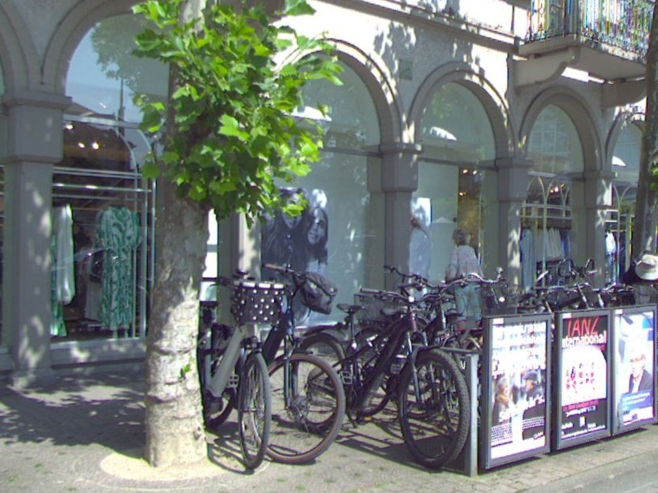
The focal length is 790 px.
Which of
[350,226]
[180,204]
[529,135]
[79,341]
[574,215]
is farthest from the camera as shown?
[574,215]

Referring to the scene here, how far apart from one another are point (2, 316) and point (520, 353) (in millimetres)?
5302

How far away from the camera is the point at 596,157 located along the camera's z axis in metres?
14.0

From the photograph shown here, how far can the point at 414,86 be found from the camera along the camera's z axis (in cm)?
1098

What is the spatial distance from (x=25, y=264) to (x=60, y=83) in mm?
2091

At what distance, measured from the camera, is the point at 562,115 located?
14.0m

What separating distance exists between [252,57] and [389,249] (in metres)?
6.33

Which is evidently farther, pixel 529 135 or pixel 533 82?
pixel 529 135

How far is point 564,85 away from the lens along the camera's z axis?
13.2 meters

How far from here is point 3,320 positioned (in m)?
7.92

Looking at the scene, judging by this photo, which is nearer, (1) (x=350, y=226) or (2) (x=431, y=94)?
(2) (x=431, y=94)

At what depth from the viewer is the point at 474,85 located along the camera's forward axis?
39.4 ft

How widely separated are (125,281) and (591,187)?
8.15 metres

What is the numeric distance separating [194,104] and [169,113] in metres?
0.16

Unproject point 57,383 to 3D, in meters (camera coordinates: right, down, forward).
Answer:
(-2.61, 1.27, 7.73)

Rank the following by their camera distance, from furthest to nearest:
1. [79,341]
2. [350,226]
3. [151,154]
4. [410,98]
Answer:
[350,226] → [410,98] → [79,341] → [151,154]

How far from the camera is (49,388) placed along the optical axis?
7628 millimetres

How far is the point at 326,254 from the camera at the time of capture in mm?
11456

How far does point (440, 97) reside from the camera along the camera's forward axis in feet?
39.9

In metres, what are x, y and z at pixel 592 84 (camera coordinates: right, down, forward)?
(4.63, -2.74, 13.80)

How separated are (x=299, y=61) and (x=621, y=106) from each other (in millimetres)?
10853

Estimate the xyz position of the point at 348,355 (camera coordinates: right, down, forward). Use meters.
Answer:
(0.15, 0.78, 5.85)

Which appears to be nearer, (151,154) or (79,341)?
(151,154)
